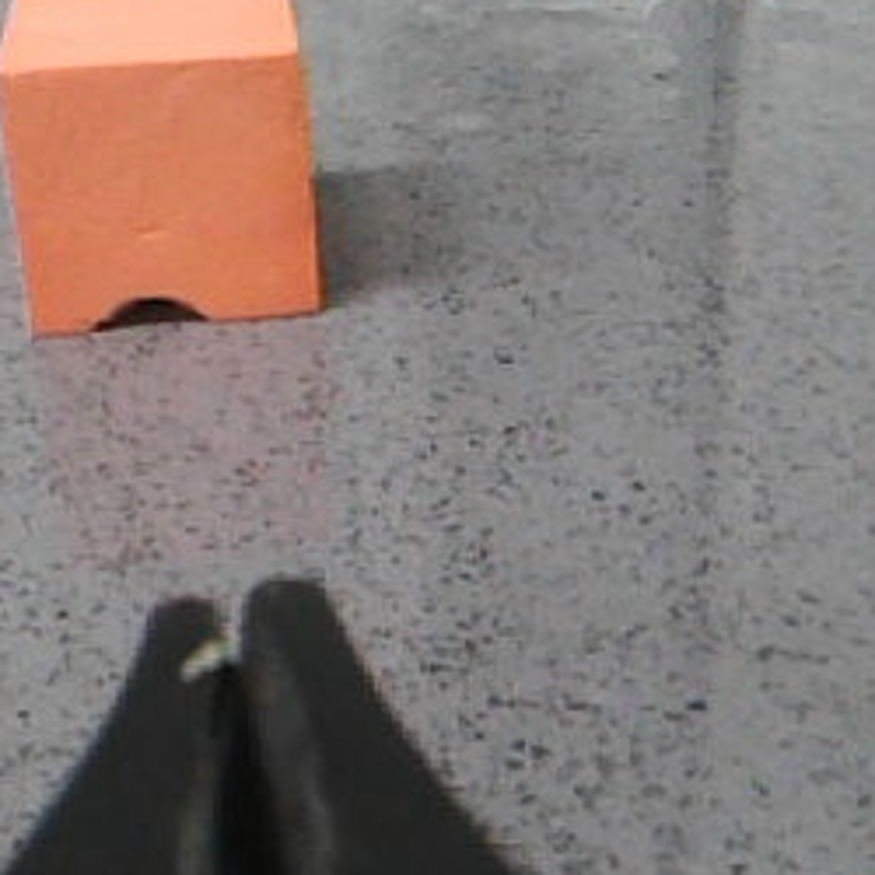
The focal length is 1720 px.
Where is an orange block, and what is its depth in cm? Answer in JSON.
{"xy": [155, 148], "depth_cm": 35.0}
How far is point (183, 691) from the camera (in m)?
0.10
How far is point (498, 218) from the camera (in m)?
0.41
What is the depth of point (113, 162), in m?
0.35
